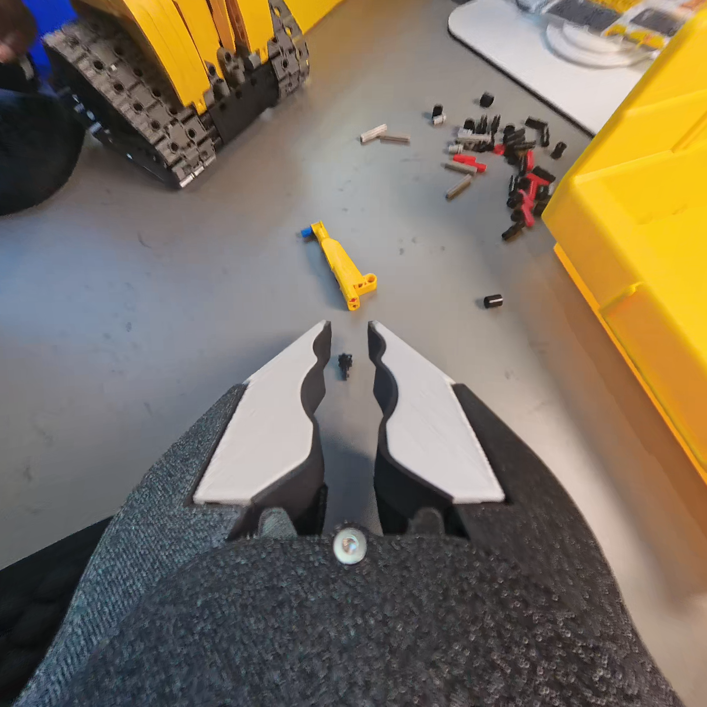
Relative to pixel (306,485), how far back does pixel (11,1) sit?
0.132 meters behind.
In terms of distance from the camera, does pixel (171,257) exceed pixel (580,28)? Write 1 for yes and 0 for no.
0
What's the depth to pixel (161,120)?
0.193 meters.
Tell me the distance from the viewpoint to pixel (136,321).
That's 0.195 meters.
